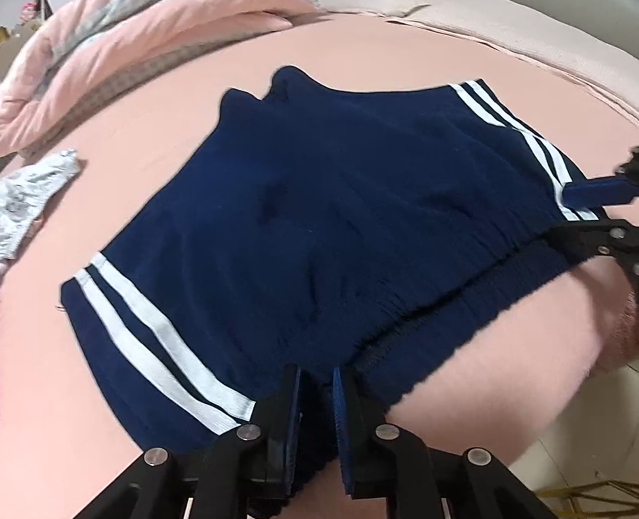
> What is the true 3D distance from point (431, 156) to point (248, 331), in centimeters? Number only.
15.0
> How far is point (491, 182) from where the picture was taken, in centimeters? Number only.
16.5
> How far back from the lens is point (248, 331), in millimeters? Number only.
137
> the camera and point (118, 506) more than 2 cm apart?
Yep.
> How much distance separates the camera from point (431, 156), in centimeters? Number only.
17.9
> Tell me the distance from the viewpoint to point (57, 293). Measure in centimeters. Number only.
21.3
